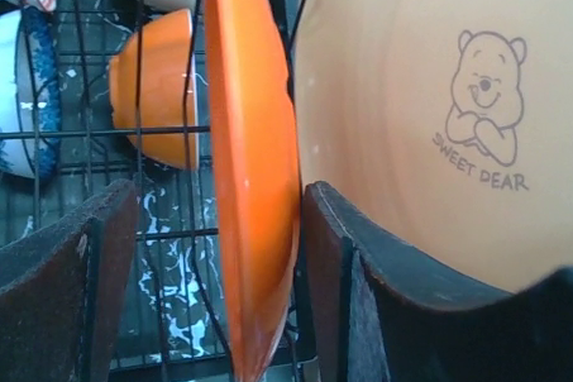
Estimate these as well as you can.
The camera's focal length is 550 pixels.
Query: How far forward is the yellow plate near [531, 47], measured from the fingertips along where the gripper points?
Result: 2.3 cm
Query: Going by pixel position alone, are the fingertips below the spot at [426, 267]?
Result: no
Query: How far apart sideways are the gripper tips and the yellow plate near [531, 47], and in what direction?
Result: 8.2 cm right
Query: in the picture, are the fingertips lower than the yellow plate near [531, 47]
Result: yes
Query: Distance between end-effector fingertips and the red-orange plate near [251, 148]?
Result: 2.6 cm
